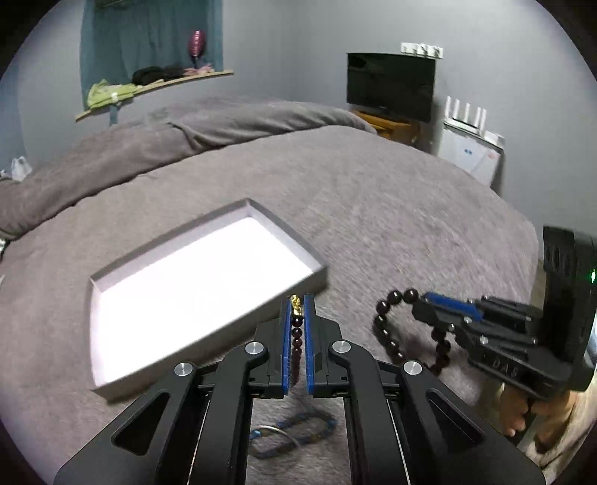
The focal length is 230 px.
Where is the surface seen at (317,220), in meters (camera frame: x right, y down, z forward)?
(0.029, -0.040, 0.348)

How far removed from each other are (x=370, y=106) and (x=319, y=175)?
1.32m

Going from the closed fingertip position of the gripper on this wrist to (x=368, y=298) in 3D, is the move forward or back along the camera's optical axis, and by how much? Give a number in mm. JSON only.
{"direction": "forward", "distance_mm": 104}

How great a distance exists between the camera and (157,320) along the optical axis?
225 mm

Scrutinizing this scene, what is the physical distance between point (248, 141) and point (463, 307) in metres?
0.77

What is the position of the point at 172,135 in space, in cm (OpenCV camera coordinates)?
(-41.5, -36.6, 61.2)

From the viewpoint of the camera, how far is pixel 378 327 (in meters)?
0.20

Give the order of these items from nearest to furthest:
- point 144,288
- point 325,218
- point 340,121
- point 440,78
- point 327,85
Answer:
point 144,288
point 325,218
point 340,121
point 440,78
point 327,85

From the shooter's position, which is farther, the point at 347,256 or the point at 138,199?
the point at 138,199

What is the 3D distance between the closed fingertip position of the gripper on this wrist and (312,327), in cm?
3.9

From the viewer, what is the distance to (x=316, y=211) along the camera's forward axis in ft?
1.21

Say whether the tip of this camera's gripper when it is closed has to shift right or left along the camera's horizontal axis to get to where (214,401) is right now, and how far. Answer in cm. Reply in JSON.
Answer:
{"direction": "left", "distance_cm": 2.4}

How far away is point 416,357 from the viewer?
188 millimetres

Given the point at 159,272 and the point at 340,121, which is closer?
the point at 159,272

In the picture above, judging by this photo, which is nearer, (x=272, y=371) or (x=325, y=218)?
(x=272, y=371)

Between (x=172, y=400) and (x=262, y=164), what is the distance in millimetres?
565

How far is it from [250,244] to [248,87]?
7.800 ft

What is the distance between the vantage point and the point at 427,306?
15.7 cm

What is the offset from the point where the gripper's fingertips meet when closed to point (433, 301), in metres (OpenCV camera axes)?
(0.110, 0.010, 0.030)

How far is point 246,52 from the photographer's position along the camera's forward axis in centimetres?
167.6

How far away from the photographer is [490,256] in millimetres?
300

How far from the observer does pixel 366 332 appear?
0.671ft

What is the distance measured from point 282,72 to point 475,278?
2687 millimetres

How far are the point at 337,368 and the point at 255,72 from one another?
8.664 ft

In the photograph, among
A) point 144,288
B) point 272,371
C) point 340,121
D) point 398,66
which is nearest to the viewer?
point 272,371

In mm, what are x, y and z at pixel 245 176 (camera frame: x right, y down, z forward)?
(-123, -162, 503)

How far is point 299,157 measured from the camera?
0.58 meters
